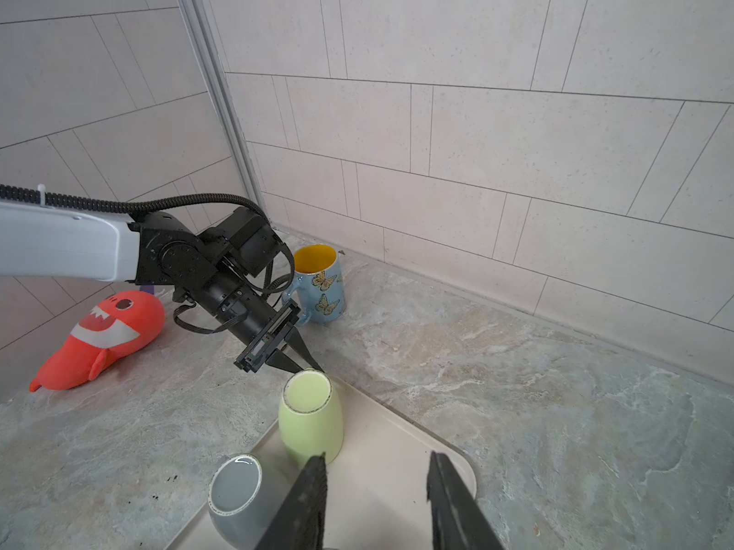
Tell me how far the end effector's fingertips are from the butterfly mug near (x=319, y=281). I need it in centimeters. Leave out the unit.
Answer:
44.6
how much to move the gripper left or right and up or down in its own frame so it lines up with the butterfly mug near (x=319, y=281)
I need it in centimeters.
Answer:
9.2 to the left, 12.7 down
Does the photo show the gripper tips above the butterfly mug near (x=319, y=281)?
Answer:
no
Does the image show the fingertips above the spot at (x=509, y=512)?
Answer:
yes
